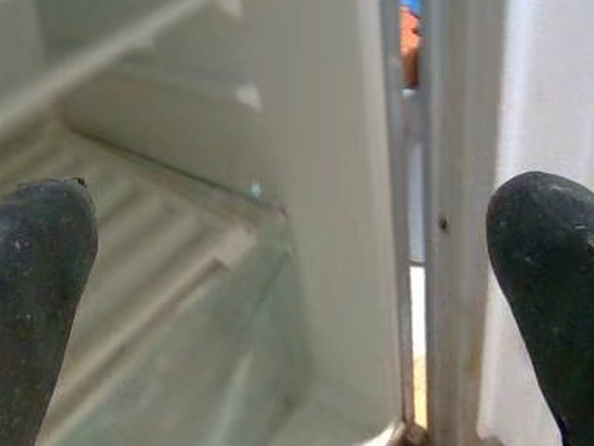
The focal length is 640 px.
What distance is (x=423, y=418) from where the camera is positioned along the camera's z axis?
0.560 m

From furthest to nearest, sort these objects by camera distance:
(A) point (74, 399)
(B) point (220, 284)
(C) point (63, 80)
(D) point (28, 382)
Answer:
(B) point (220, 284) > (A) point (74, 399) > (C) point (63, 80) > (D) point (28, 382)

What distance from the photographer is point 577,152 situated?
293 millimetres

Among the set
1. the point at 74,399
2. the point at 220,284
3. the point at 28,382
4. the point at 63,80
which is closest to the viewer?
the point at 28,382

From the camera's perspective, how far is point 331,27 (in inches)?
13.26

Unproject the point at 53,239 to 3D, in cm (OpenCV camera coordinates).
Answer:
(-3.2, 0.2, 8.1)

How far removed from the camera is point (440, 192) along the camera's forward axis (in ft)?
1.260

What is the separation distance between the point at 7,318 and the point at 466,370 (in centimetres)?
46.2

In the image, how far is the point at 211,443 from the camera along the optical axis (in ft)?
1.672

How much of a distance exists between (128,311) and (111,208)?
102 mm

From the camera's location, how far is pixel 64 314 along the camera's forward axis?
0.088m

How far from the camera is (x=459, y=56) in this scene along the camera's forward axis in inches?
12.77

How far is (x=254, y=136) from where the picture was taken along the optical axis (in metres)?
0.428

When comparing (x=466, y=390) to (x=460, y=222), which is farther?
(x=466, y=390)

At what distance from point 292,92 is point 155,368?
19.8 centimetres

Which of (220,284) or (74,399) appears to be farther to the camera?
(220,284)

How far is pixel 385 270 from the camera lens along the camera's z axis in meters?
0.449

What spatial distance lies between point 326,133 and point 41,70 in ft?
0.568

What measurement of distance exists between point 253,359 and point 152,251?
0.146 metres

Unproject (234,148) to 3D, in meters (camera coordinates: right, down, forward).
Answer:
(-0.045, -0.053, 0.448)

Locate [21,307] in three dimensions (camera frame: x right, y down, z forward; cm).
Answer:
(-3.1, 1.0, 7.0)

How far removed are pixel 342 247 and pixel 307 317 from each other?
0.355 ft
